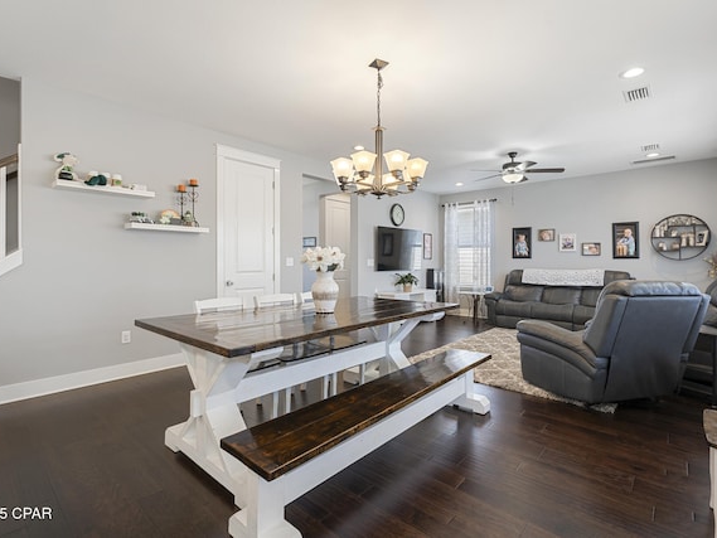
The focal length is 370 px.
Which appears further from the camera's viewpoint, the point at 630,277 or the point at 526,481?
the point at 630,277

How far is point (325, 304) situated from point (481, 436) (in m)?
1.40

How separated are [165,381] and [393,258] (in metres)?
4.41

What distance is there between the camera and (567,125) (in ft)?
13.2

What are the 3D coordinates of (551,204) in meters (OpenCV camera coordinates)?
(3.63, -1.21, 6.83)

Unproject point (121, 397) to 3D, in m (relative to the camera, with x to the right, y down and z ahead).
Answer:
(-2.02, 1.10, 3.16)

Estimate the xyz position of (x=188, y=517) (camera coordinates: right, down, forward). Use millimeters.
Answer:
(-786, 1148, 1705)

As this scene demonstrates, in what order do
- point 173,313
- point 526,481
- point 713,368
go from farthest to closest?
1. point 173,313
2. point 713,368
3. point 526,481

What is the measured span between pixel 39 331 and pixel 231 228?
2.03 m

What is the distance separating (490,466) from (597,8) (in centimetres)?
278

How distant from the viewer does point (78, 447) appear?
2312 millimetres

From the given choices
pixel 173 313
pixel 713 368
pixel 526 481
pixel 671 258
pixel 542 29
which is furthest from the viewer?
pixel 671 258

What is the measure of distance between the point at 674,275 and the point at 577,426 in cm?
470

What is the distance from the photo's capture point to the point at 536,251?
7001 mm

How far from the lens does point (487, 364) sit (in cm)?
407

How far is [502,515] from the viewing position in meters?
1.70

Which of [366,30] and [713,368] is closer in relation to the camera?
[366,30]

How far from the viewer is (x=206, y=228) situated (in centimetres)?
411

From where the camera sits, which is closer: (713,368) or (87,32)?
(87,32)

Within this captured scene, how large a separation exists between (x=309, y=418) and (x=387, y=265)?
522 cm

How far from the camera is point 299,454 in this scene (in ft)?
4.66

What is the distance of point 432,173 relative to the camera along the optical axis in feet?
20.6

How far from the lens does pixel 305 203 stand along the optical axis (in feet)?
24.8
